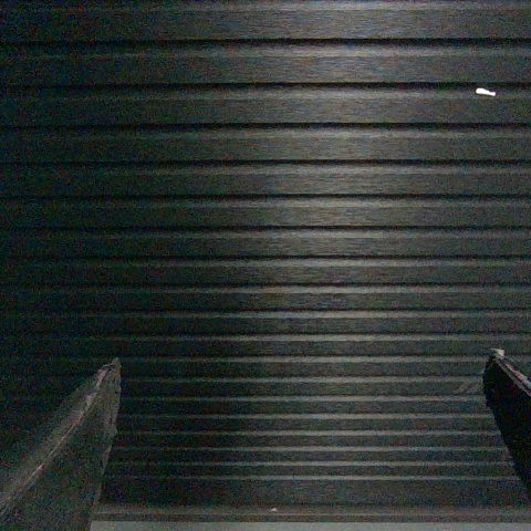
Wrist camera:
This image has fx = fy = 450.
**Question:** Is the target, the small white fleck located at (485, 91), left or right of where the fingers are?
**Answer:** right

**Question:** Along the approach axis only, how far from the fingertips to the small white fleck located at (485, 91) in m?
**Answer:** 0.197 meters

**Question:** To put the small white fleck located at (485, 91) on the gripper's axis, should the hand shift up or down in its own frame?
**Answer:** up

